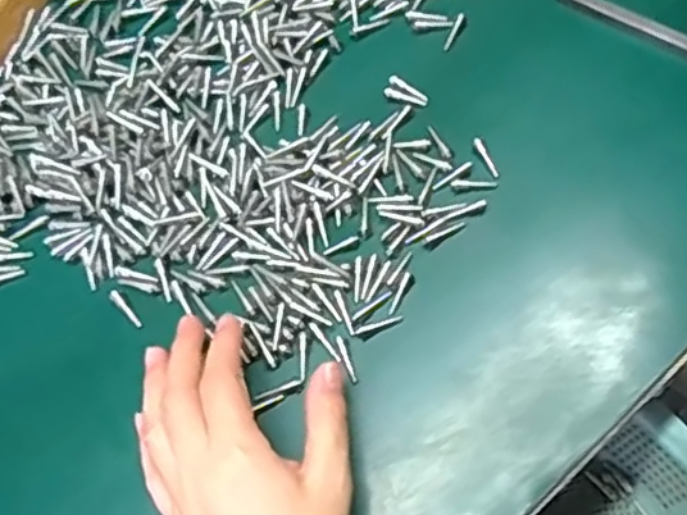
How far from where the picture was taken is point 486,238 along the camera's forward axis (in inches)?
16.03

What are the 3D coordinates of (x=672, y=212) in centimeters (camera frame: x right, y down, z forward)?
(17.2, -2.4, 39.9)

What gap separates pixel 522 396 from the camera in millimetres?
375

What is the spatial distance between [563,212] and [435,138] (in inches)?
3.18

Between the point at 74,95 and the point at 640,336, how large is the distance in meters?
0.339

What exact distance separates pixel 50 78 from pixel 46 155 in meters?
0.056

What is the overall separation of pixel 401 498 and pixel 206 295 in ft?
0.478

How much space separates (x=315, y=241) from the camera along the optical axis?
418 millimetres

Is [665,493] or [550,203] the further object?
[665,493]

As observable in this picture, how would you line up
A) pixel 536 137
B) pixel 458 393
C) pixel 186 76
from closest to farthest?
pixel 458 393 < pixel 536 137 < pixel 186 76

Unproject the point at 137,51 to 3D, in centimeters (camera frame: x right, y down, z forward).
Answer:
(-11.9, -12.0, 47.9)

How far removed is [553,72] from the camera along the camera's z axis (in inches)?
17.16

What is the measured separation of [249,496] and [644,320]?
0.204 meters

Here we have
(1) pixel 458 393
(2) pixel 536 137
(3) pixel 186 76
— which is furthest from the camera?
(3) pixel 186 76

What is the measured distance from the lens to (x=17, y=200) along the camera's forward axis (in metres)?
0.453

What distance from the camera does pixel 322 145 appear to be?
1.421ft

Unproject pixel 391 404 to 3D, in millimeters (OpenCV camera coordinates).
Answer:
(24, 73, 386)

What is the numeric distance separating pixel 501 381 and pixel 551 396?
0.025 meters

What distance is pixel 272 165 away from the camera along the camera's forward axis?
435 millimetres

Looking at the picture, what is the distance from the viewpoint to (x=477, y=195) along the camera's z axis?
41.4 cm

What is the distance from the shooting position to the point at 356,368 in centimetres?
39.3

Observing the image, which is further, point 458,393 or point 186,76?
point 186,76
